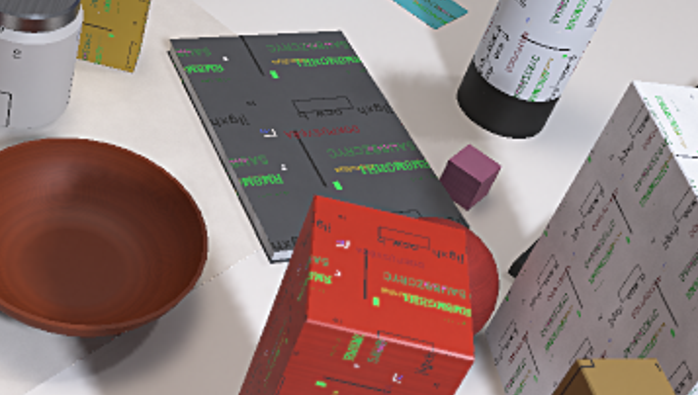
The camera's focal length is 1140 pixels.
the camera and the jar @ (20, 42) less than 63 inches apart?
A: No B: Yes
B

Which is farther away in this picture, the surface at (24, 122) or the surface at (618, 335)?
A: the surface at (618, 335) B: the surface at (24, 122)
B

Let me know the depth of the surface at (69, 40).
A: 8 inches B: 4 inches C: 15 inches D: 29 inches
D

